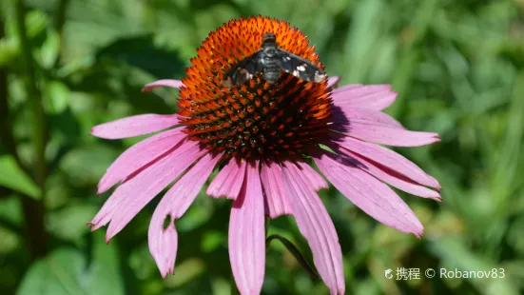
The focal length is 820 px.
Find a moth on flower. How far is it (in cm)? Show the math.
Location: (272, 65)
Edges: (225, 72), (318, 66)
Apparent size = sqrt((318 - 225)^2 + (72 - 66)^2) = 93 px
Physical size: about 2.1 cm
Distance from the camera = focal length * physical size / apparent size = 820 * 2.1 / 93 = 18.5 cm
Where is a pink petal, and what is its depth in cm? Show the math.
Location: (176, 211)
Edges: (155, 261), (206, 154)
Apparent size = sqrt((206 - 155)^2 + (261 - 154)^2) = 119 px
Physical size: about 2.6 cm
Distance from the camera = focal length * physical size / apparent size = 820 * 2.6 / 119 = 17.9 cm
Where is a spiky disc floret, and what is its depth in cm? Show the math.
Location: (253, 100)
Edges: (188, 68), (325, 128)
Apparent size = sqrt((325 - 188)^2 + (128 - 68)^2) = 150 px
Physical size: about 3.6 cm
Distance from the camera = focal length * physical size / apparent size = 820 * 3.6 / 150 = 19.7 cm
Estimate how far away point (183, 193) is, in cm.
18.3
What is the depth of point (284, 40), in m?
0.20
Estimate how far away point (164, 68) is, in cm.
24.6
